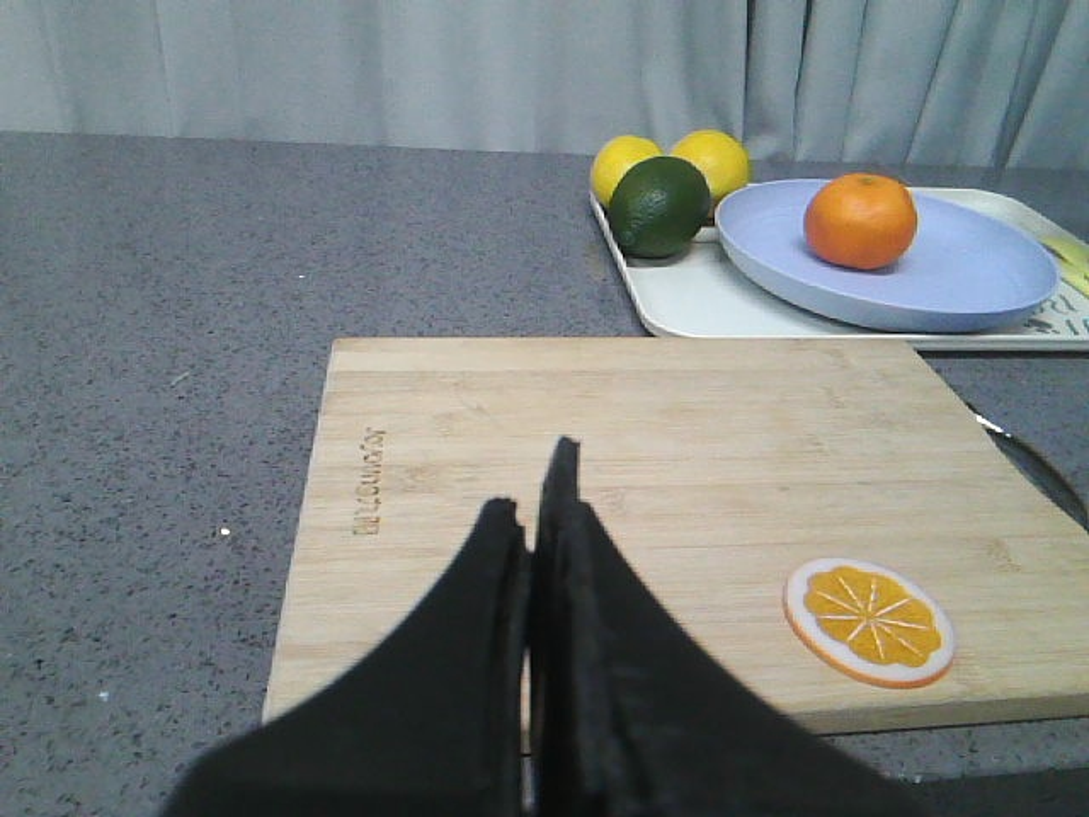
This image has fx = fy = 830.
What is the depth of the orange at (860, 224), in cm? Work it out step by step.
Real span ≈ 6.5 cm
Endpoints: (860, 174), (860, 268)
Span in pixels = 268 - 174 = 94 px
Depth = focal length · real span / span in pixels = 830 · 6.5 / 94 = 57.4 cm
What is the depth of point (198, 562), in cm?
32.9
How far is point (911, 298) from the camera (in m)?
0.576
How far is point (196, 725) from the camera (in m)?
0.270
